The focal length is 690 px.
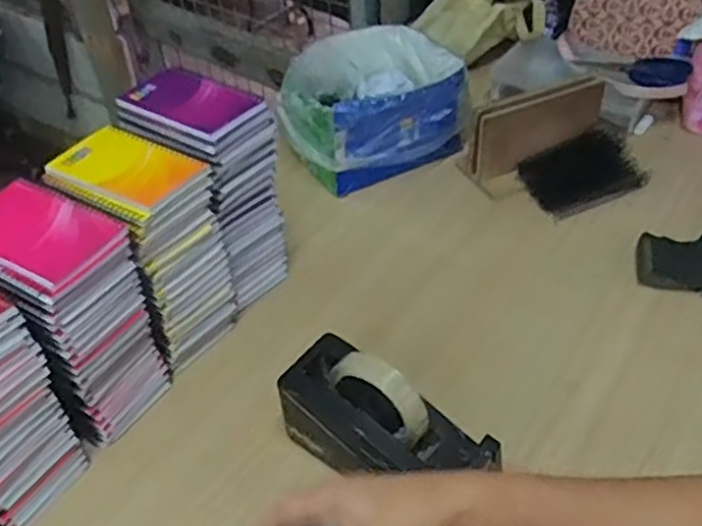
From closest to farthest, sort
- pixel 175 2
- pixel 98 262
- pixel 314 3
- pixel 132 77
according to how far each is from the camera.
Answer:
pixel 98 262 < pixel 314 3 < pixel 175 2 < pixel 132 77

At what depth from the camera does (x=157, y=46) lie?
7.569 ft

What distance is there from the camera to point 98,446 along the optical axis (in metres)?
0.690

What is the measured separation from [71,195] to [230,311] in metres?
0.230

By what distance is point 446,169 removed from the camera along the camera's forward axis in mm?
1029

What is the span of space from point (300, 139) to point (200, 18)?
130.6cm

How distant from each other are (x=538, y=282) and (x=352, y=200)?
0.892 ft

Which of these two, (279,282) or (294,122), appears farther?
(294,122)

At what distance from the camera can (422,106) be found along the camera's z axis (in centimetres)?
94.0

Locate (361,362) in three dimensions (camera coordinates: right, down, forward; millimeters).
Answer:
(9, 86, 595)

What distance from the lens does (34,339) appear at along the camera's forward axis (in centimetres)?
55.8

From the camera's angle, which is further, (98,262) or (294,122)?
(294,122)

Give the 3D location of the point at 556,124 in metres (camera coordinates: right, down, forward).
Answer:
(0.294, -0.199, 0.987)

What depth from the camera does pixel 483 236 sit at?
91.0 cm

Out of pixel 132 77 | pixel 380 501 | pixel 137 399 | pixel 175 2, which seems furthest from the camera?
pixel 132 77

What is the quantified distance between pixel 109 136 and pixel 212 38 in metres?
1.536

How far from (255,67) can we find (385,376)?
1605 millimetres

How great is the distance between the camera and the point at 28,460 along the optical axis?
0.604m

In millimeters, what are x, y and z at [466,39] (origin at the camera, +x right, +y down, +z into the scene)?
(204, -393, 1213)

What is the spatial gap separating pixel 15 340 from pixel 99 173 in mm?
176

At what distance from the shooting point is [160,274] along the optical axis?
65.4cm

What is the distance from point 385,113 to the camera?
0.917 metres
